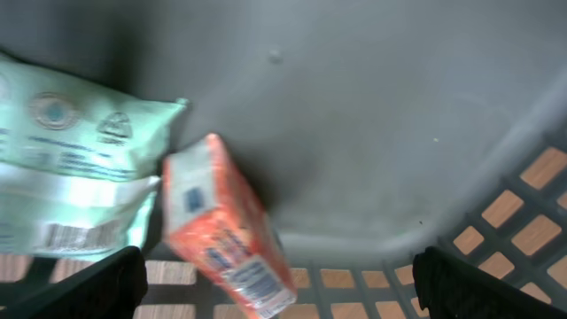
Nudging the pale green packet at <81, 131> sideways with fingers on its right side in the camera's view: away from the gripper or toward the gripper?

away from the gripper

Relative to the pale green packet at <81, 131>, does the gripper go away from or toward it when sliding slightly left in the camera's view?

toward

